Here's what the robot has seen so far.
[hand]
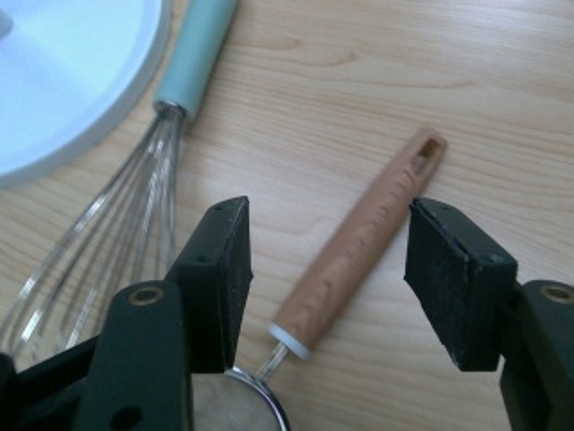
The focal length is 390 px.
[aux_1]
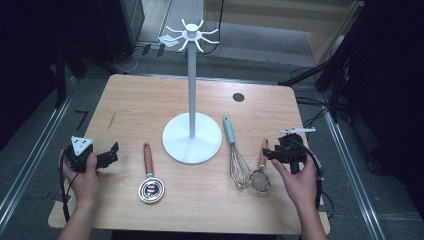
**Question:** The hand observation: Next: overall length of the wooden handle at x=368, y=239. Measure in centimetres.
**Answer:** 12.1 cm

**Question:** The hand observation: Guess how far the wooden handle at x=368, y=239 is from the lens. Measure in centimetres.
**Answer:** 17.1 cm

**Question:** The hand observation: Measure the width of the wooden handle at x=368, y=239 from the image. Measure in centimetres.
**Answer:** 2.3 cm

